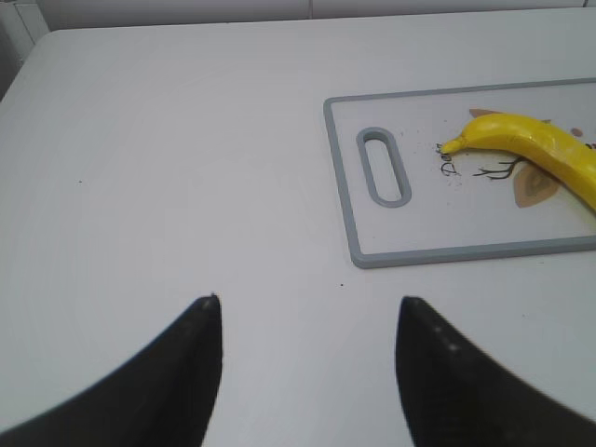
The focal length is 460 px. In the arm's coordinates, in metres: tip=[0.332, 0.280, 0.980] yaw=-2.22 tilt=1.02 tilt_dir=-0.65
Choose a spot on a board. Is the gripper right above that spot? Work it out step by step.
Board: pixel (346, 186)
Spot straight below the gripper: below the picture
Gap right in the picture ≈ 0.041 m
Gap up in the picture ≈ 0.242 m
Picture right, in the arm's axes = (cos(yaw), sin(yaw)) = (cos(-2.22), sin(-2.22)) = (-0.605, -0.797)
Picture up, in the arm's axes = (-sin(yaw), cos(yaw)) = (0.797, -0.605)
Move = gap right × picture right + gap up × picture up = 0.041 × (-0.605, -0.797) + 0.242 × (0.797, -0.605) = (0.168, -0.179) m
Target = tip + move = (0.332, 0.280) + (0.168, -0.179) = (0.500, 0.101) m
Length of the move = √(0.168² + (-0.179)²) = 0.245 m
Lined up (within 0.02 m)? 0.245 ≥ 0.02, so no
